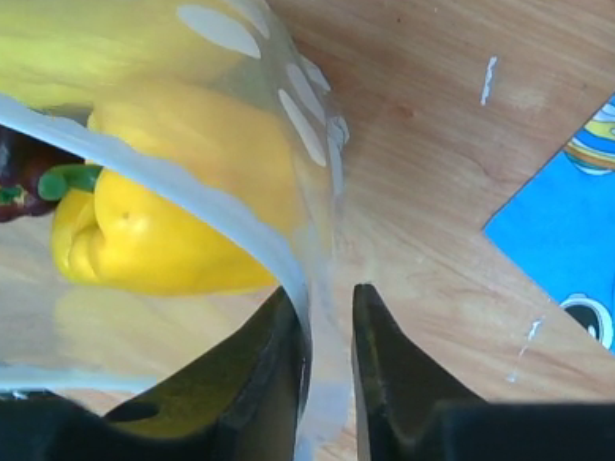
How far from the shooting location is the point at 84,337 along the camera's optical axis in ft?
1.338

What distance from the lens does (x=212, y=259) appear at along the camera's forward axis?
181mm

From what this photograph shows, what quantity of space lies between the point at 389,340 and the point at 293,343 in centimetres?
2.9

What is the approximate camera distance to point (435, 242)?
348mm

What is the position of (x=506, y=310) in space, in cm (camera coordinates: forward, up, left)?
(34.6, -4.6, -11.4)

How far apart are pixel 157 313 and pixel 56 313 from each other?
0.231 ft

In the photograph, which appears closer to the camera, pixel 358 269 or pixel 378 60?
pixel 378 60

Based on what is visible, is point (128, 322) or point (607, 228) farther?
point (128, 322)

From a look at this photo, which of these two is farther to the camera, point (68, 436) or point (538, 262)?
point (538, 262)

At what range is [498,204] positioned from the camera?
33.7 centimetres

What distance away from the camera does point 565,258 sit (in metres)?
0.332

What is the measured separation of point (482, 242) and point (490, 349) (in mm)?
64

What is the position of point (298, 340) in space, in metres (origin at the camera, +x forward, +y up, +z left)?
(0.132, -0.023, 0.002)

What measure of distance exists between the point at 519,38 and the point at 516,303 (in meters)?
0.147

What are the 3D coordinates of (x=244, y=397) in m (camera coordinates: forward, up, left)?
(0.085, -0.023, 0.008)

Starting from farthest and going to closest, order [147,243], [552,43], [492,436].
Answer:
[552,43] → [147,243] → [492,436]

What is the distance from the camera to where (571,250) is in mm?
330

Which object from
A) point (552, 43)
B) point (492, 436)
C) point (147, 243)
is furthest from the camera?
point (552, 43)

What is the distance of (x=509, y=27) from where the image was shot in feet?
1.049

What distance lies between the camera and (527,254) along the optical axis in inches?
13.26

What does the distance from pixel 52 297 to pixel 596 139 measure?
13.58 inches

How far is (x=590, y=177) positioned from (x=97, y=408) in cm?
34.0

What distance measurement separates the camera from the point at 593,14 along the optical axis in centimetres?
30.9
